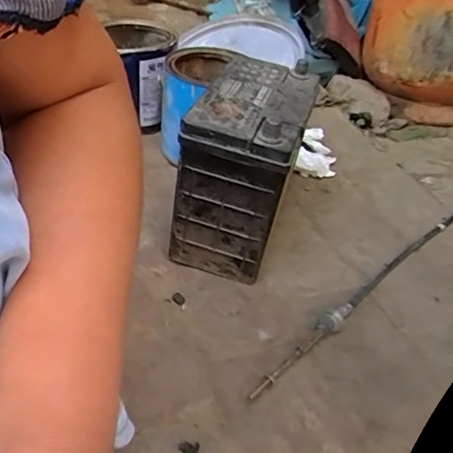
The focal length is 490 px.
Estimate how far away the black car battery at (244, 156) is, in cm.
65.4
